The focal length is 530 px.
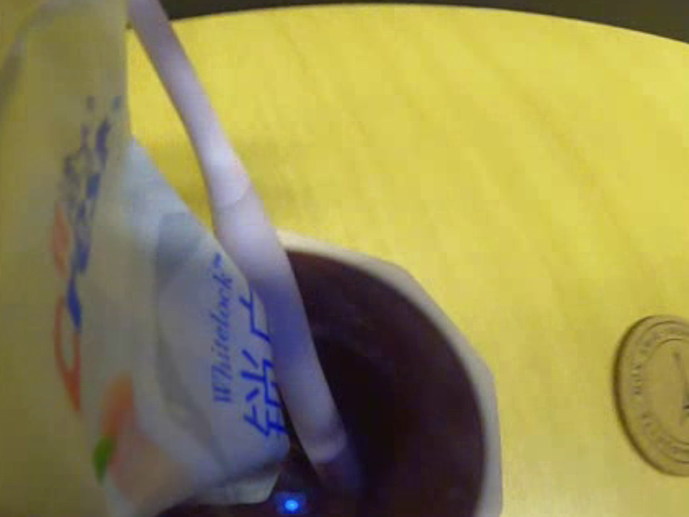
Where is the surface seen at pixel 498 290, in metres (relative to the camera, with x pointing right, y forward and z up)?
(0.074, 0.244, -0.015)

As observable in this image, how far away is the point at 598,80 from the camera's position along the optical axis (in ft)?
1.183

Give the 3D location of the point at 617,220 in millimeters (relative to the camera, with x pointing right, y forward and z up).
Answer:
(163, 283, 33)

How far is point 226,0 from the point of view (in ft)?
1.029

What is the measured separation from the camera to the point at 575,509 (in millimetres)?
190

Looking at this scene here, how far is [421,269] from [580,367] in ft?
0.305

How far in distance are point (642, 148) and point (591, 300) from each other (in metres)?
0.163

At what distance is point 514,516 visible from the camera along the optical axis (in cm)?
18.7

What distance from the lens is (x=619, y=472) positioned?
201 millimetres

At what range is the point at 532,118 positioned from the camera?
12.40 inches

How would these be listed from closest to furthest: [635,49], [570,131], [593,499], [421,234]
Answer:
[593,499] < [421,234] < [570,131] < [635,49]

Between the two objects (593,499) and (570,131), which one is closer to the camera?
(593,499)

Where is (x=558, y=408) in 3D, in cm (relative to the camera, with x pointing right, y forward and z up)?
(10.0, 21.5, -7.1)

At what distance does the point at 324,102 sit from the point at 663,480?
0.288m

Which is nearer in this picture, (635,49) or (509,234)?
(509,234)

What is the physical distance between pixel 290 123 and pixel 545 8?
0.282 m

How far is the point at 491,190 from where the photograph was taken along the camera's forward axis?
277 millimetres

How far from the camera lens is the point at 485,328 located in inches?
9.09

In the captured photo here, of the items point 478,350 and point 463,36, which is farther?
point 463,36

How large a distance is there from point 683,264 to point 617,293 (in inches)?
2.73

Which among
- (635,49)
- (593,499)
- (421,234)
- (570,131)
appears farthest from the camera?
(635,49)

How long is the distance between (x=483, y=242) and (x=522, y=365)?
0.236 feet

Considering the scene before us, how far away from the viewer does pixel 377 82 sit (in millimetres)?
308
